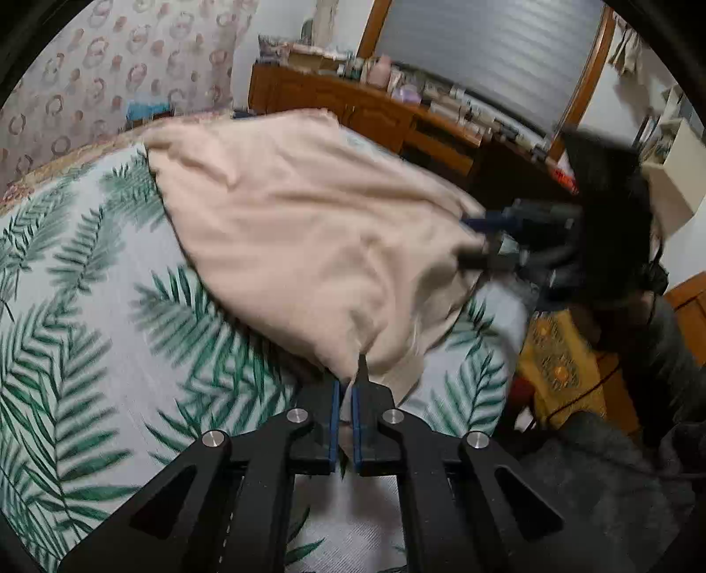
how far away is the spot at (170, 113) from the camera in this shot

About 120.1 centimetres from the camera.

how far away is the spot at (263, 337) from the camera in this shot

About 15.1 centimetres from the camera.

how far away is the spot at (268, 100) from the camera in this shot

About 162.9 centimetres from the camera.

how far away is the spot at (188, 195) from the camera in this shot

About 18.1 centimetres from the camera.

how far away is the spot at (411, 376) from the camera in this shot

About 13.1 centimetres from the camera.

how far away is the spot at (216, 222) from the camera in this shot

About 16.5 centimetres from the camera.

